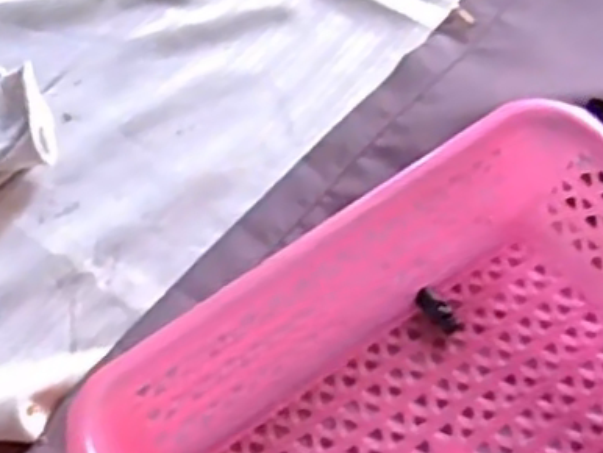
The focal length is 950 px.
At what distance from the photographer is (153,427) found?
0.444m

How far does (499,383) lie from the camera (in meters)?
0.497

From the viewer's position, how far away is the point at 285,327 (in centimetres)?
47.1

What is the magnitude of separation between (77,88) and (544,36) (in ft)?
1.008

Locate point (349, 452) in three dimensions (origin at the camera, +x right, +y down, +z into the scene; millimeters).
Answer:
(23, 111, 476)

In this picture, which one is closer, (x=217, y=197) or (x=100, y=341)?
(x=100, y=341)

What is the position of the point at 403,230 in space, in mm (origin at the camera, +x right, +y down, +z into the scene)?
(53, 2, 494)

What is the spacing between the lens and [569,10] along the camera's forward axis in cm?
64.3

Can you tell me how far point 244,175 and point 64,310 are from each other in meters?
0.135

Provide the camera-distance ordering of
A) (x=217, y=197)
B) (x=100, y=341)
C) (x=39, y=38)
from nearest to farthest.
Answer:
(x=100, y=341) → (x=217, y=197) → (x=39, y=38)

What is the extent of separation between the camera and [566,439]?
0.480 meters

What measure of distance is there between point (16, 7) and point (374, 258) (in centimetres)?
32.9

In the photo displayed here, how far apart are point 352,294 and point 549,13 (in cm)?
27.0

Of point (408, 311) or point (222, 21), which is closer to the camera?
point (408, 311)

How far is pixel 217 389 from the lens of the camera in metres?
0.464

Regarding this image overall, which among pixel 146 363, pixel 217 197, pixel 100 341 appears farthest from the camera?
pixel 217 197

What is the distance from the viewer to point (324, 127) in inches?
23.38

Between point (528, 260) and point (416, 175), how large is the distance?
9.7 centimetres

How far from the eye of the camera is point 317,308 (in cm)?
48.1

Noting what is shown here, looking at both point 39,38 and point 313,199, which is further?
point 39,38

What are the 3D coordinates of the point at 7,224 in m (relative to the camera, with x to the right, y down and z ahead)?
(-0.174, -0.001, 0.551)

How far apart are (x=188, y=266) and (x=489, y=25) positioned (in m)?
0.263

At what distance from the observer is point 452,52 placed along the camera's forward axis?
2.020ft
